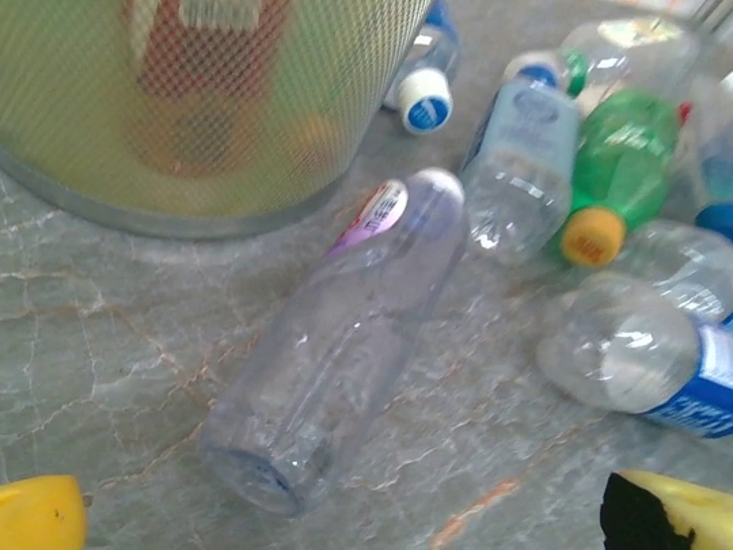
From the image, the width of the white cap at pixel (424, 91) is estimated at 3.2 centimeters.
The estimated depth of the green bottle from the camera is 31.8 centimeters.
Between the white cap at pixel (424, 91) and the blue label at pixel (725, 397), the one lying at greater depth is the white cap.
